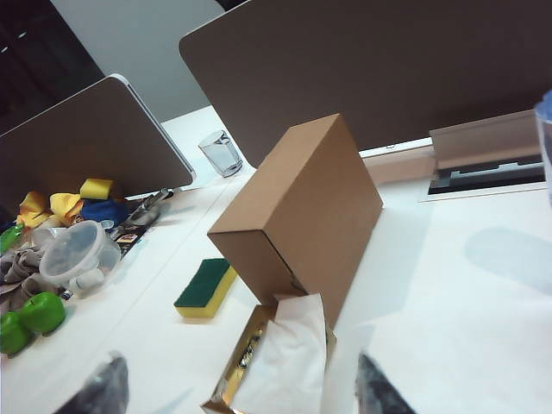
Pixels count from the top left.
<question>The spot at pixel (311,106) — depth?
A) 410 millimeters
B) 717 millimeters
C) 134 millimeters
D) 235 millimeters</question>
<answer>B) 717 millimeters</answer>
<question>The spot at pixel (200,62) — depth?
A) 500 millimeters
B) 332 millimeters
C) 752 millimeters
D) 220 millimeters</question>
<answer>C) 752 millimeters</answer>
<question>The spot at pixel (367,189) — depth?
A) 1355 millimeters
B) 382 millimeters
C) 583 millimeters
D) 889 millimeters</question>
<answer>C) 583 millimeters</answer>
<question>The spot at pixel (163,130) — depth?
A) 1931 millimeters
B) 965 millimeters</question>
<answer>B) 965 millimeters</answer>
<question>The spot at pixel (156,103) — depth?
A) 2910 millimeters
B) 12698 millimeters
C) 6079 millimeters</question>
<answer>A) 2910 millimeters</answer>
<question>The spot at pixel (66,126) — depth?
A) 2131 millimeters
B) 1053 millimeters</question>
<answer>B) 1053 millimeters</answer>
